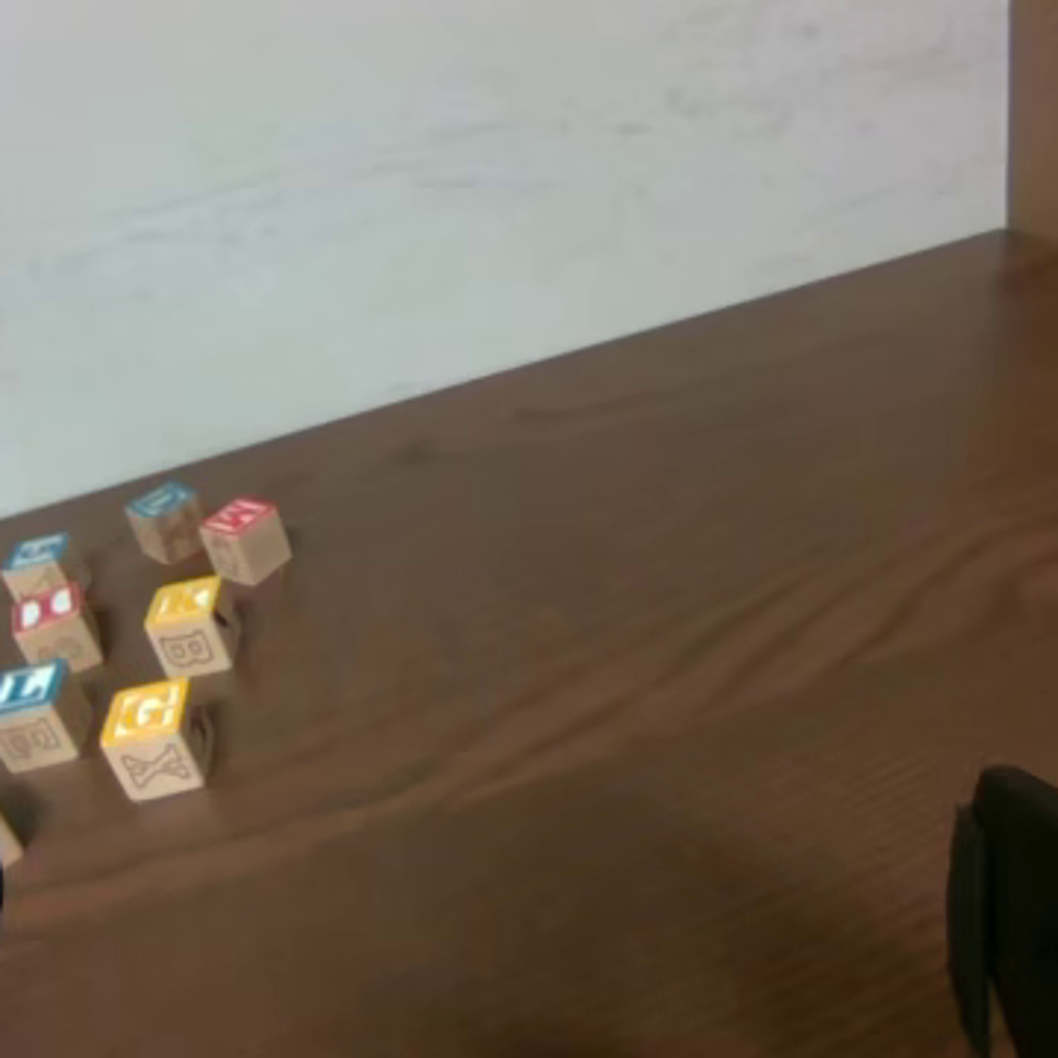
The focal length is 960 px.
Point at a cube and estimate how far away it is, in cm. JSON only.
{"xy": [33, 715], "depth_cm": 37.0}
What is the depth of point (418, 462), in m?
0.552
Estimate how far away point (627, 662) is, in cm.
36.9
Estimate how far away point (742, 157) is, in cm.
60.9
